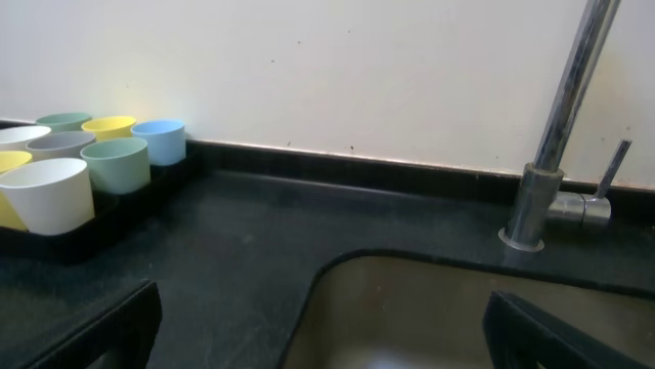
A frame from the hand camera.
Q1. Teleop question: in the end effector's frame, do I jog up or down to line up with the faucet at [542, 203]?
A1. Down

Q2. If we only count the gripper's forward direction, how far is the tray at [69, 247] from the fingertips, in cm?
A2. 19.5cm

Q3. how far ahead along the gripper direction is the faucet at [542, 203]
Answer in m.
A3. 0.236m

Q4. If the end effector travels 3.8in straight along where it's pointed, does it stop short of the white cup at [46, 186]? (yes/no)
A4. Yes

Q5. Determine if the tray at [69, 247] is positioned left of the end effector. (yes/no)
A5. Yes

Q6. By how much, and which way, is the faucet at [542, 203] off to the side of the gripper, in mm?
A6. Right: 227mm

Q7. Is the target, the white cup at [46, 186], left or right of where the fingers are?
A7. Left

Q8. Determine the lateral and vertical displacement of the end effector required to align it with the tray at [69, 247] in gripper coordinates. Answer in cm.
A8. Left: 26.9cm, down: 14.3cm

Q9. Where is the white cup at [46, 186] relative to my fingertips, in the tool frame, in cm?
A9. Left: 28.4cm, down: 8.3cm, forward: 21.6cm

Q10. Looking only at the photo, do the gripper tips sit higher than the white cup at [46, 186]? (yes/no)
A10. No

